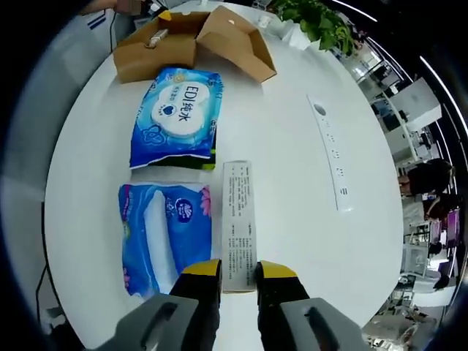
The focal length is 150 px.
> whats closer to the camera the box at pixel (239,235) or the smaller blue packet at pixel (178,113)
The box
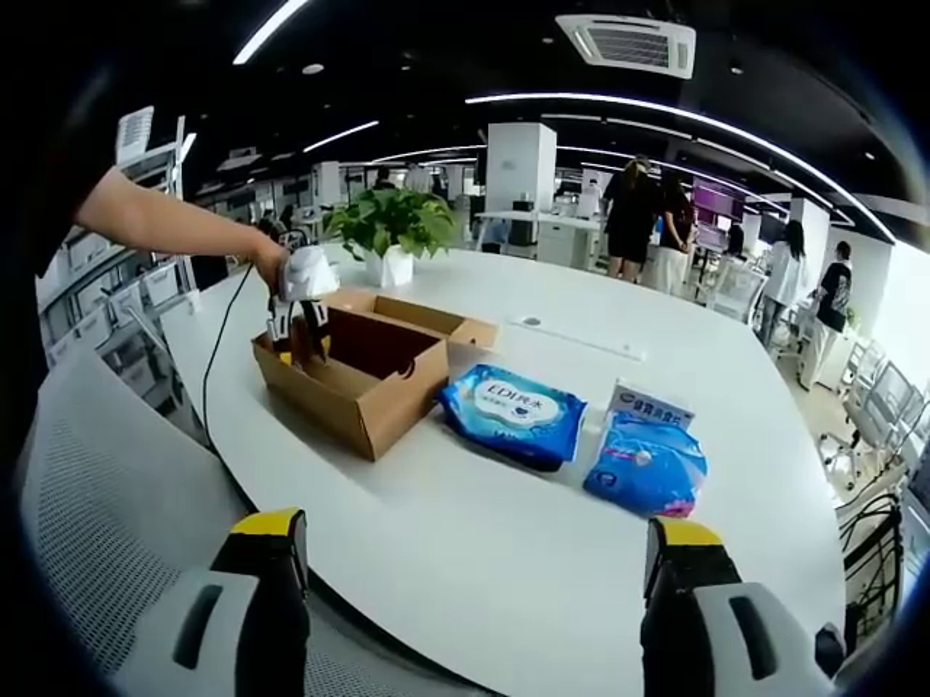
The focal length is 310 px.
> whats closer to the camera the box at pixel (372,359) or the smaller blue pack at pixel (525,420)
The smaller blue pack
